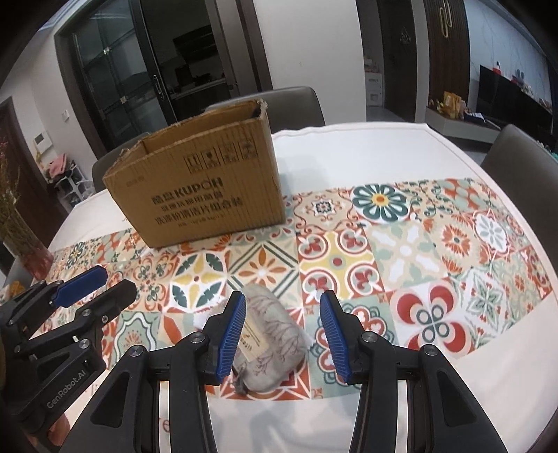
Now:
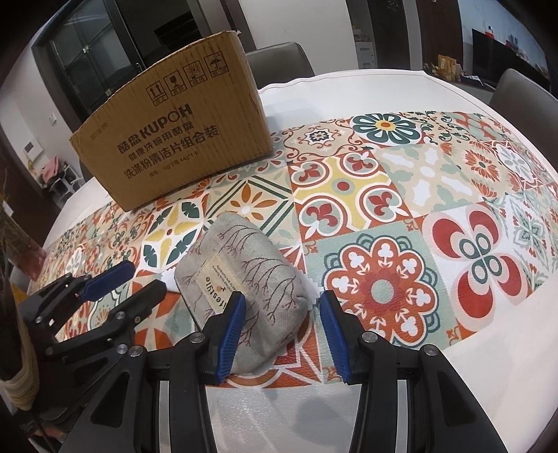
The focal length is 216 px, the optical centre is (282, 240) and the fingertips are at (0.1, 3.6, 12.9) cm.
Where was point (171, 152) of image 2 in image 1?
[200, 211]
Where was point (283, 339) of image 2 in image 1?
[287, 371]
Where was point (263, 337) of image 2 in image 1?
[275, 369]
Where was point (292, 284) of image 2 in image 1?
[297, 340]
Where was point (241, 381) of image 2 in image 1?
[257, 396]
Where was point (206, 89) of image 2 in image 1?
[237, 168]
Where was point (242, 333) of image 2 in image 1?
[260, 365]
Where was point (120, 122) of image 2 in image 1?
[157, 179]
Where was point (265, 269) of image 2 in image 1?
[281, 329]
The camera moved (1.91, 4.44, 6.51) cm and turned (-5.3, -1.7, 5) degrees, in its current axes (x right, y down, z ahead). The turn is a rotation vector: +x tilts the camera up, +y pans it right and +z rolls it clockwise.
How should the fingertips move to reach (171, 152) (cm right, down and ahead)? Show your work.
Same point in image 1: (200, 211)
Lens distortion: too large to triangulate
Depth ≈ 20.0 cm
Right of the camera ≈ -12.3 cm
Down from the camera ≈ -9.7 cm
Offset = (right, down, depth) − fingertips = (-12.3, -9.7, 20.0) − (0.1, 3.6, 12.9) = (-12.4, -13.3, 7.1) cm
Between the fingers? no
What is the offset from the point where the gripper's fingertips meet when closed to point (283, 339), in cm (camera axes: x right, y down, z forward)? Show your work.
Same point in image 1: (287, 371)
Lens distortion: too large to triangulate
Depth ≈ 10.9 cm
Right of the camera ≈ 0.0 cm
Down from the camera ≈ 5.5 cm
Offset = (right, down, depth) − fingertips = (0.0, 5.5, 10.9) − (0.1, 3.6, 12.9) = (-0.1, 1.9, -2.0) cm
Between the fingers? maybe
